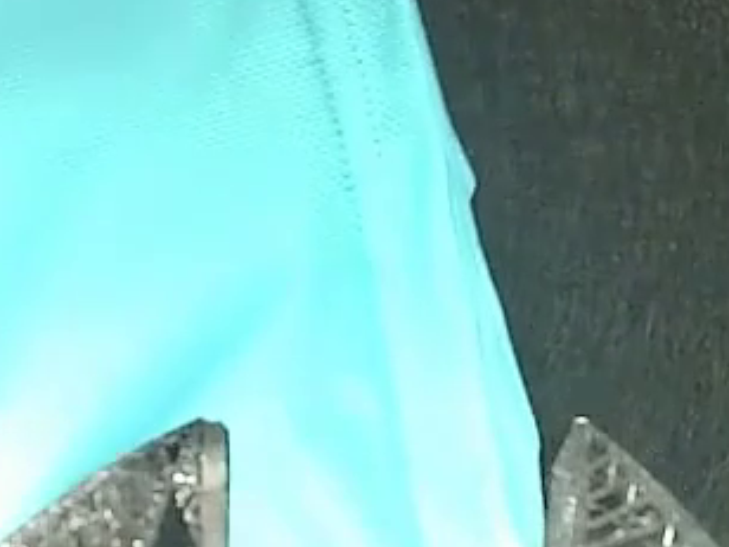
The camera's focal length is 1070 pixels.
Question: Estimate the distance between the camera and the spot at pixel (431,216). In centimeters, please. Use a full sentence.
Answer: The distance from the camera to the spot at pixel (431,216) comes out to 20.7 cm.

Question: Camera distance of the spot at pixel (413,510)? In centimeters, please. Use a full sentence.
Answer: The estimated depth of the spot at pixel (413,510) from the camera is 20.0 cm.

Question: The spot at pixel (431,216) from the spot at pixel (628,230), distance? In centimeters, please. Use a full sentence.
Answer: The direct distance between the spot at pixel (431,216) and the spot at pixel (628,230) works out to 4.8 cm.

